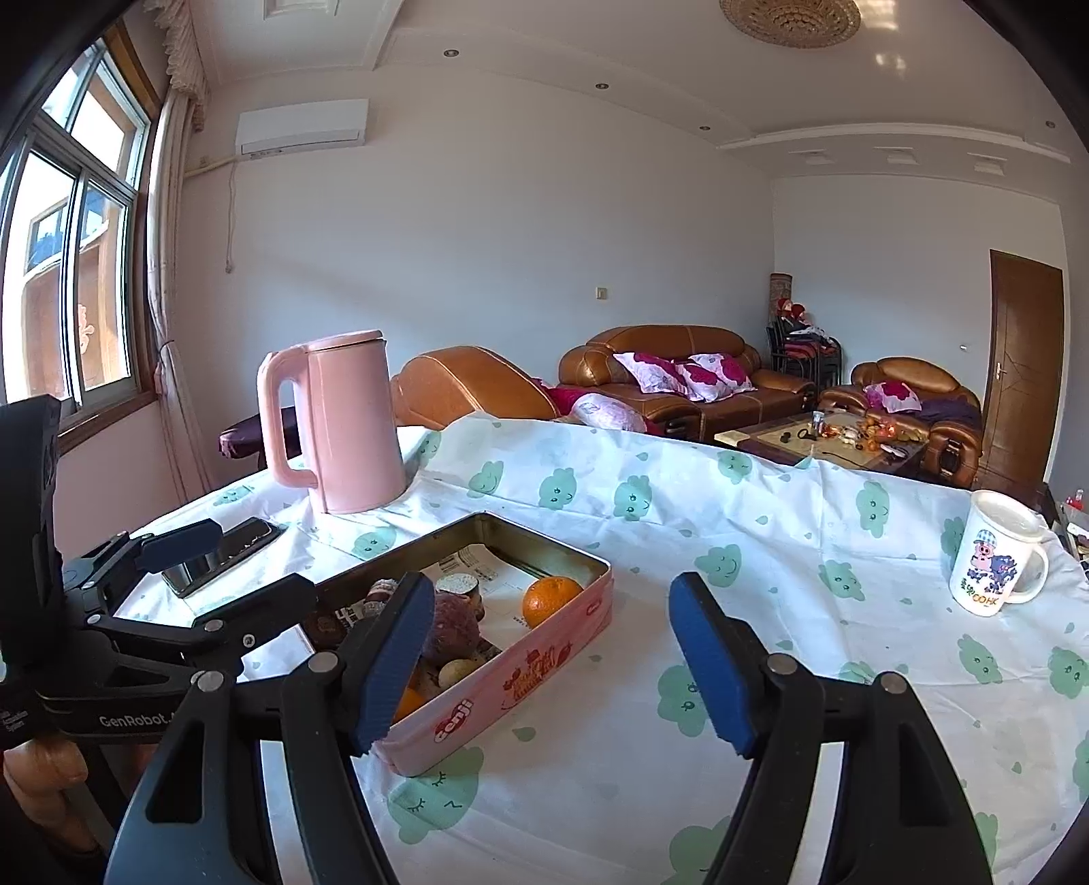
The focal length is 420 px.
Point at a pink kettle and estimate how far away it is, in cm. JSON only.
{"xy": [353, 471], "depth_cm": 46.7}
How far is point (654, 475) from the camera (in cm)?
46.6
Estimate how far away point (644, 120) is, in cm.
256.1
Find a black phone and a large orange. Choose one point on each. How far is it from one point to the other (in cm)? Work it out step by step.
Black phone: pixel (255, 533), depth ≈ 40.0 cm
Large orange: pixel (546, 594), depth ≈ 27.9 cm
Gap across the image ≈ 34.4 cm
Depth gap = 40.0 − 27.9 = 12.1 cm
Distance = √(gap across the image² + depth gap²) = √(34.4² + 12.1²) = 36.5 cm
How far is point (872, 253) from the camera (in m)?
2.771
